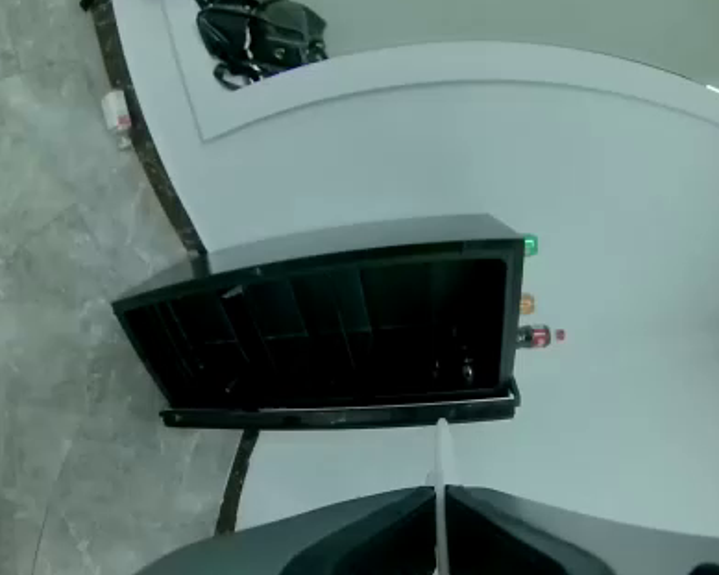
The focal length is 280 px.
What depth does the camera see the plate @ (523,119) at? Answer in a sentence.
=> I can't see the plate here.
Let me know the depth of the open fridge @ (331,335). Tell me briefly.
=> Around 100.3 cm.
Find the depth of the spot at pixel (466,453). Answer in a sentence.
=> It's about 78.8 cm away.
What's the depth of the spot at pixel (224,130) in this frame? Tell me briefly.
=> Around 81.2 cm.
